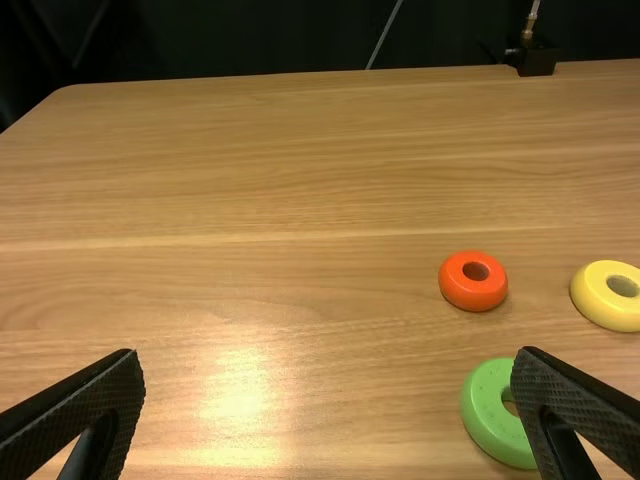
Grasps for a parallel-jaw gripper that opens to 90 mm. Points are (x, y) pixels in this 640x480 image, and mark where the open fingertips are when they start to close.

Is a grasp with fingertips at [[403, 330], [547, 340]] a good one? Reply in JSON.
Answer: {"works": false, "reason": "misses"}

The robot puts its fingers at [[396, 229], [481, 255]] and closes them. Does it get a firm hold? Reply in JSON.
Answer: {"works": false, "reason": "misses"}

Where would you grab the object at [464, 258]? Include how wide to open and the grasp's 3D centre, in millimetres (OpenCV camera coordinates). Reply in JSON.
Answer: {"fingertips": [[422, 273], [521, 305]], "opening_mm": 65, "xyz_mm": [98, 34, 260]}

